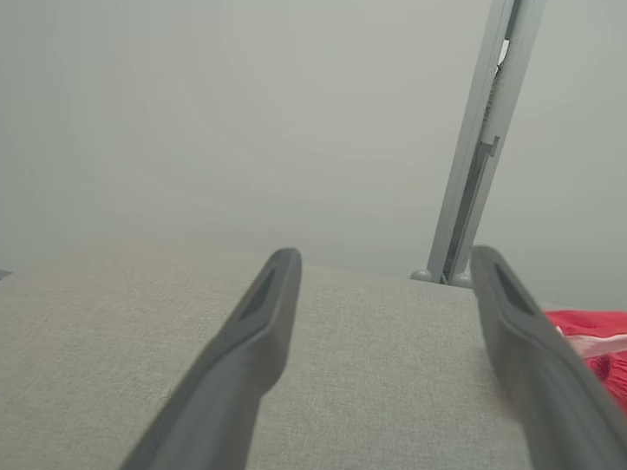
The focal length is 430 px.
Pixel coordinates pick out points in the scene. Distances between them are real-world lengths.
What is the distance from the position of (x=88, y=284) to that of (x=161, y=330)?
0.104 meters

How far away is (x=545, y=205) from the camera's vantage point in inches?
27.20

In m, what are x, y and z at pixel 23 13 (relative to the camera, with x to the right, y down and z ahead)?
(-0.446, -0.345, 0.728)

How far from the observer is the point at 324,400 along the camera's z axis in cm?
29.1

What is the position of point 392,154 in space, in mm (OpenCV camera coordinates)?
(131, -135, 703)

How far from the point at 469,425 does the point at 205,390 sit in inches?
10.22

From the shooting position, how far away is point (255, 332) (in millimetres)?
79

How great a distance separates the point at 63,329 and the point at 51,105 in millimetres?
572

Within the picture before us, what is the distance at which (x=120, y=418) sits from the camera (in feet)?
0.904

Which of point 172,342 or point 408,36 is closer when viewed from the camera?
point 172,342

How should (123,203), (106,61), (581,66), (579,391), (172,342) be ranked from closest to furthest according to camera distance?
(579,391)
(172,342)
(581,66)
(106,61)
(123,203)

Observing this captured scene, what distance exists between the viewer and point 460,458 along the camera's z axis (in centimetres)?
25.1

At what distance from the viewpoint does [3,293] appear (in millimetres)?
399

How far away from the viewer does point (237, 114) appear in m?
0.729

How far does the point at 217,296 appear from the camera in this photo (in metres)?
0.408

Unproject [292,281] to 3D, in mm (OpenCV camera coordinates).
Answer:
(-4, 10, 97)

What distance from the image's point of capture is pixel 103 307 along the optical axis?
0.383 meters

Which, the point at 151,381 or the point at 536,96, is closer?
the point at 151,381

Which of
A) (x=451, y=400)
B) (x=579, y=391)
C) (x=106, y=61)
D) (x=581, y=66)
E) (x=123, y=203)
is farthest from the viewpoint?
(x=123, y=203)

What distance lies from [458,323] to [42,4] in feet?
2.546

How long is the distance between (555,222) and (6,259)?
1046 mm

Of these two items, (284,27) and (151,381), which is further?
(284,27)

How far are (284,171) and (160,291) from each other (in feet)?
1.268
